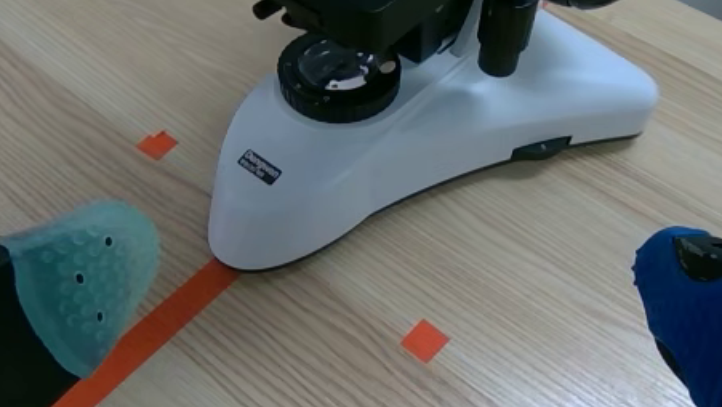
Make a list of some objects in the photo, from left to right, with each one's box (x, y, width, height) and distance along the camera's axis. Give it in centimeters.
orange tape strip: [138, 130, 40, 30]; 40.0 cm
orange tape square: [402, 319, 48, 45]; 34.2 cm

